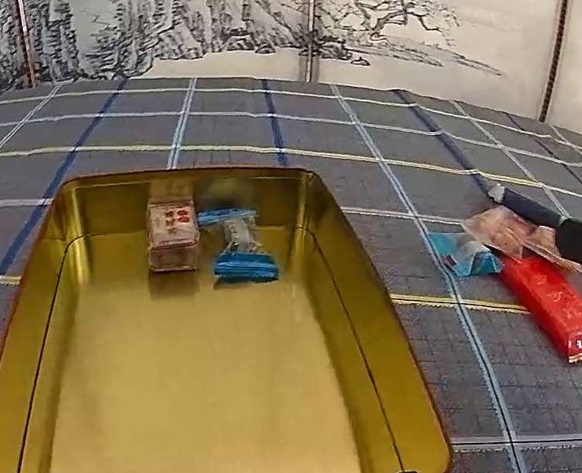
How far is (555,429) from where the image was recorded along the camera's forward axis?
0.237 meters

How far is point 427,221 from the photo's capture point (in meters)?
0.406

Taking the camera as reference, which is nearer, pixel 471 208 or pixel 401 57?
pixel 471 208

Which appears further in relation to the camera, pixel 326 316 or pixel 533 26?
pixel 533 26

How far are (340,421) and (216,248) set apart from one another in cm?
15.0

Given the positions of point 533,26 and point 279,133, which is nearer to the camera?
point 279,133

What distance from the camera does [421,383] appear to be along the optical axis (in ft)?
0.618

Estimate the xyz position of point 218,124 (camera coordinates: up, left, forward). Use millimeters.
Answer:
(130, 77, 545)

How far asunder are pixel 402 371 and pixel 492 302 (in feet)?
0.498

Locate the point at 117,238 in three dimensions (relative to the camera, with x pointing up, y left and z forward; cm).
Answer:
(0.1, 12.3, 33.2)

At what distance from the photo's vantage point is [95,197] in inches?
12.37

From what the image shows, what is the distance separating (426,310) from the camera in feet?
1.006

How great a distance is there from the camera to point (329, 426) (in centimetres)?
22.3

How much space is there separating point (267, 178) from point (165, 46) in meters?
0.573

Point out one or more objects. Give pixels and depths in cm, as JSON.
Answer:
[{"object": "red bar", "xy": [557, 305], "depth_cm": 31.2}, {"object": "brown-and-red snack pack", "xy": [173, 238], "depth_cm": 29.8}, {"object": "blue-ended wrapped snack", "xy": [243, 249], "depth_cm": 30.9}, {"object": "blue packet", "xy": [465, 256], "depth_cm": 33.0}]

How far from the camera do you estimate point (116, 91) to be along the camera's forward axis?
0.653m

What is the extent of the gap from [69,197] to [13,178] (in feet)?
0.536

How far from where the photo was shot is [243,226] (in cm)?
31.8
